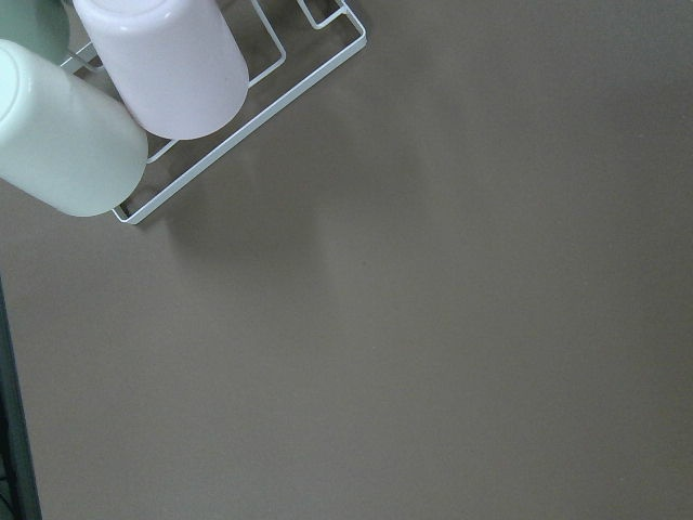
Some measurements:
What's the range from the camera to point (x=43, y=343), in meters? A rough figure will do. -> 0.39 meters.
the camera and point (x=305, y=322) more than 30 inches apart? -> no
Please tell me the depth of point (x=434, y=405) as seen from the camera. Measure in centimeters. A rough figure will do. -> Looks like 36 centimeters.
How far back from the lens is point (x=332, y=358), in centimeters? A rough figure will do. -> 37 centimeters or so.
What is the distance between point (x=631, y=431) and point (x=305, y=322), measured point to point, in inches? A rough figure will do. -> Best guess: 9 inches.
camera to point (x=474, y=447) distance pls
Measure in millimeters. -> I'd estimate 354 millimeters.
